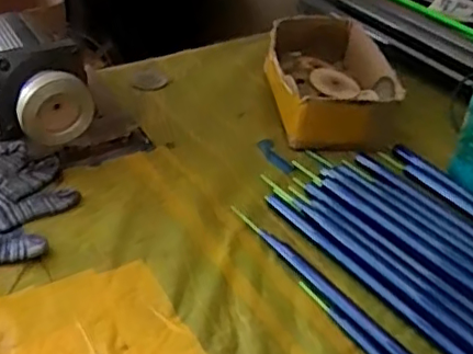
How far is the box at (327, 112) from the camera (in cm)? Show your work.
Opposite edges: (267, 82), (401, 82)
Real size ≈ 15.3 cm
Size in pixels = 401 - 267 = 134 px
Focal length ≈ 640 px
Distance = focal length * real size / size in pixels = 640 * 15.3 / 134 = 73.1 cm
